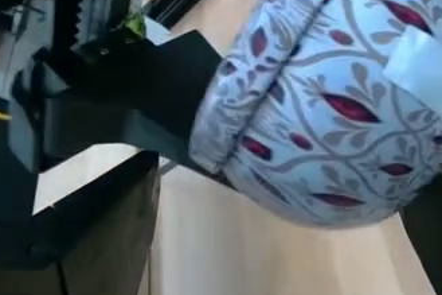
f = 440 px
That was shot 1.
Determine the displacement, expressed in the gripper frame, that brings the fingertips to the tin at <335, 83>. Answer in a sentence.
Go 0.6cm right, 3.3cm up and 3.5cm back.
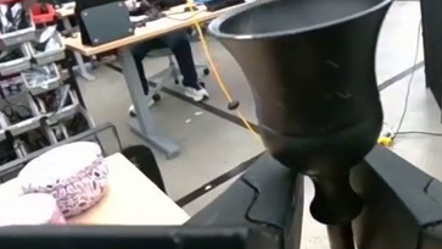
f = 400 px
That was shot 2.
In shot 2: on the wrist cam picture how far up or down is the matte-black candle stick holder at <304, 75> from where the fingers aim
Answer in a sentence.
Nudge it 3.2cm up.
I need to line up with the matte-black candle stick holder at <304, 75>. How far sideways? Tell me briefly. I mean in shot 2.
Looks like 0.6cm left.
